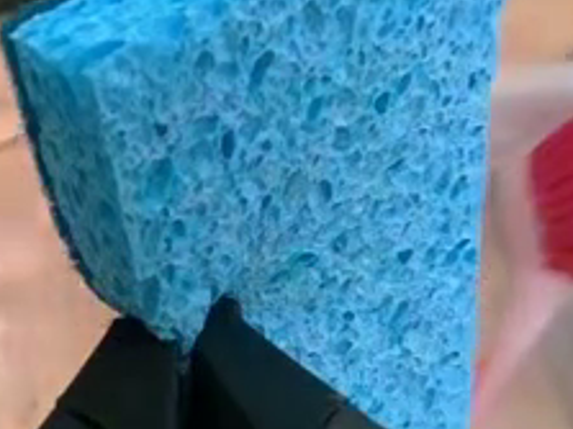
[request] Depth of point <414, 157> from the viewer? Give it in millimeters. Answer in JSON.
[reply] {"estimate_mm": 118}
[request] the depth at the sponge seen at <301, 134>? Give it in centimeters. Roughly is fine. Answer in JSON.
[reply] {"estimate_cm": 10}
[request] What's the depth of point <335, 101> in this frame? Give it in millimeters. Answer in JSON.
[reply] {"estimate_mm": 102}
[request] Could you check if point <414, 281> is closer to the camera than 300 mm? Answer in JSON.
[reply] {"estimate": true}
